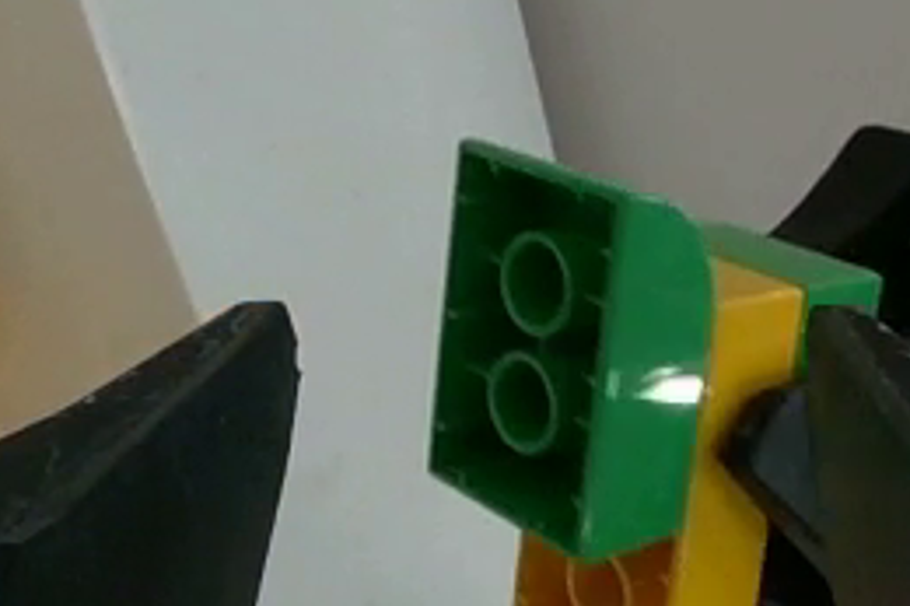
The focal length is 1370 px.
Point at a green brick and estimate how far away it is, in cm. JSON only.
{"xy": [579, 303], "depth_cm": 17.1}
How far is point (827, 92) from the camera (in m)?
0.817
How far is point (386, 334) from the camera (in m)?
0.611
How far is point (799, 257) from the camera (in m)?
0.206
